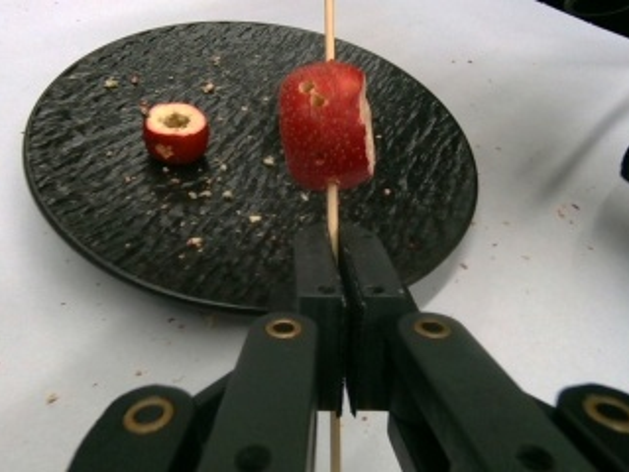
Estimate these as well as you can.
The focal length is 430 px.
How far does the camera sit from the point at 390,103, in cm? 24.6 cm
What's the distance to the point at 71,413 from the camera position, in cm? 12.8 cm
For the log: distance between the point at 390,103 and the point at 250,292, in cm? 15.3 cm
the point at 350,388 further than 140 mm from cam nope
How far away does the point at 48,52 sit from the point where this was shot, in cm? 24.9 cm
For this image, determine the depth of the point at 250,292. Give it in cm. 14.5 cm
